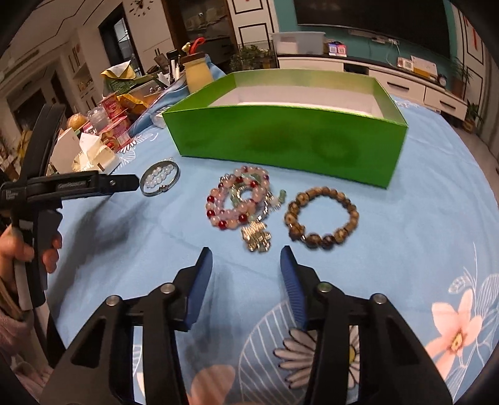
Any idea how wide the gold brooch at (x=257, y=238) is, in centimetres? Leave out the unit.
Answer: 2.0
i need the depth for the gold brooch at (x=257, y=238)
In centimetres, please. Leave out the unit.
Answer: 14.6
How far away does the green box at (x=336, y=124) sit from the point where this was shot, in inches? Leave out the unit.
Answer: 5.5
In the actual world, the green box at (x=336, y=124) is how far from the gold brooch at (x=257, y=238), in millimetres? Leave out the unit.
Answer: 116
